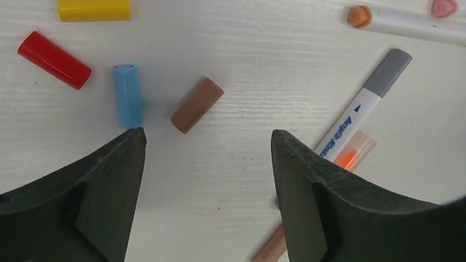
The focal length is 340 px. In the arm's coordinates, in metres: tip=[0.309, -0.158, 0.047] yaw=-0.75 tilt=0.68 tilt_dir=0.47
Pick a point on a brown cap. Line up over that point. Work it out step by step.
Brown cap: at (205, 95)
Where the gripper would land: (194, 114)
Error right in the picture: about 0.007 m
Error up in the picture: about 0.010 m
Picture right, in the arm's axes = (cos(yaw), sin(yaw)) = (cos(-0.75), sin(-0.75)) = (0.732, -0.682)
Picture up, in the arm's axes = (-sin(yaw), cos(yaw)) = (0.682, 0.732)
Move = error right * picture right + error up * picture up = 0.007 * (0.732, -0.682) + 0.010 * (0.682, 0.732) = (0.012, 0.003) m
Target = tip + move = (0.309, -0.158) + (0.012, 0.003) = (0.321, -0.155) m
Distance to move = sqrt(0.012^2 + 0.003^2) = 0.012 m
Lined up already (within 0.02 m)? 0.012 < 0.02, so yes
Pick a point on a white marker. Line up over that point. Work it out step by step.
White marker: at (378, 19)
Where the gripper would land: (194, 114)
Error right in the picture: about 0.104 m
Error up in the picture: about 0.047 m
Picture right, in the arm's axes = (cos(yaw), sin(yaw)) = (cos(-0.75), sin(-0.75)) = (0.732, -0.682)
Picture up, in the arm's axes = (-sin(yaw), cos(yaw)) = (0.682, 0.732)
Move = error right * picture right + error up * picture up = 0.104 * (0.732, -0.682) + 0.047 * (0.682, 0.732) = (0.108, -0.037) m
Target = tip + move = (0.309, -0.158) + (0.108, -0.037) = (0.417, -0.195) m
Distance to move = sqrt(0.108^2 + (-0.037)^2) = 0.114 m
Lined up already (within 0.02 m)? 0.114 >= 0.02, so no
